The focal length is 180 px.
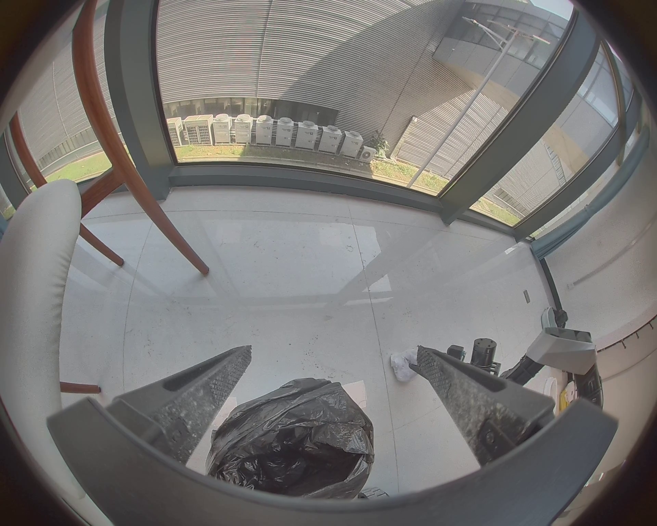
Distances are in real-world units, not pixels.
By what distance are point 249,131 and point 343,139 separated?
0.333 meters

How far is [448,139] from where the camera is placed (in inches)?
22.56

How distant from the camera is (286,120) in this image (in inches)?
19.03

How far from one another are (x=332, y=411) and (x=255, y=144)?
2.457ft

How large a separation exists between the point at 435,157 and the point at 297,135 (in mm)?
605

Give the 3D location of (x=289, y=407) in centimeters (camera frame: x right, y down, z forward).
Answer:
(-5.1, 19.1, 19.0)

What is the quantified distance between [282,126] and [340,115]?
0.204m

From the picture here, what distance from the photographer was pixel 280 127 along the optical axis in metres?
0.495

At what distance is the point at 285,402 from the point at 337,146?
74.5 centimetres

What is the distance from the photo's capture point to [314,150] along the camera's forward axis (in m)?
0.585

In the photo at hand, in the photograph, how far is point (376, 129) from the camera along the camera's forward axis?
21.64 inches

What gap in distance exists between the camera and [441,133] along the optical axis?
55.1cm

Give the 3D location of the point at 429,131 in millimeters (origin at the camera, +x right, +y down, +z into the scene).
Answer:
(412, -534, 549)

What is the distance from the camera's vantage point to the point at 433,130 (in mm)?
546

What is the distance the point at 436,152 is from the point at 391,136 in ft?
0.800

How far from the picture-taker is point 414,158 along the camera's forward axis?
2.152 feet

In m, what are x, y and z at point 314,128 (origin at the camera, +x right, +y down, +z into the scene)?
(-0.045, -0.467, 0.523)

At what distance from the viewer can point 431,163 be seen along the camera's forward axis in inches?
26.68
